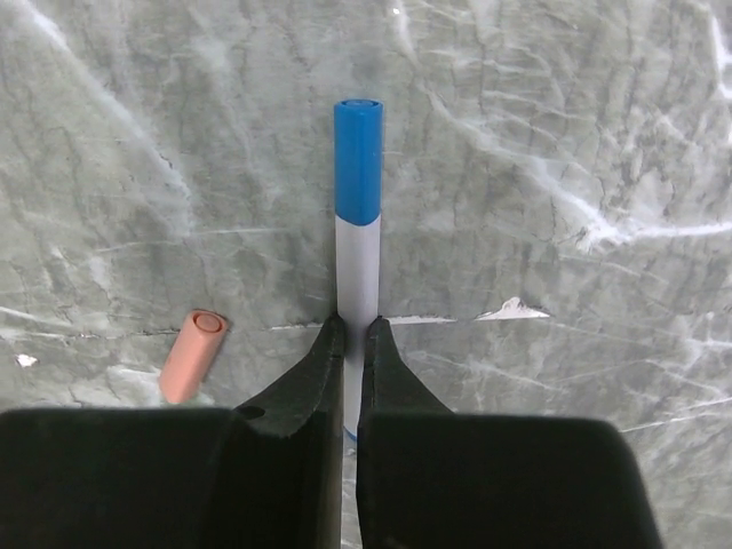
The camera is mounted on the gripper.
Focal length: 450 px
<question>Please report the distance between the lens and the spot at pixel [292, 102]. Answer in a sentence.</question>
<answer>It's about 11.3 cm away.</answer>
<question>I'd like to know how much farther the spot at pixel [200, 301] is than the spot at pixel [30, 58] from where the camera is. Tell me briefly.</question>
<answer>4.0 cm, approximately.</answer>
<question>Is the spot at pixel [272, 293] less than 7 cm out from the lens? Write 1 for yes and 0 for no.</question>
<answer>0</answer>
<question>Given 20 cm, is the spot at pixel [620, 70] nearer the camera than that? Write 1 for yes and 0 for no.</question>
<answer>1</answer>
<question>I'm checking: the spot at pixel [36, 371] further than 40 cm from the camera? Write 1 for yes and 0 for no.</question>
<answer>0</answer>
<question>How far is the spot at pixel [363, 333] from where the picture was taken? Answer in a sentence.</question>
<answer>That's 12.7 cm.</answer>
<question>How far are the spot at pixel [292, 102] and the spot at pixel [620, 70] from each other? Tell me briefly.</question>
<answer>8.9 cm or so.</answer>
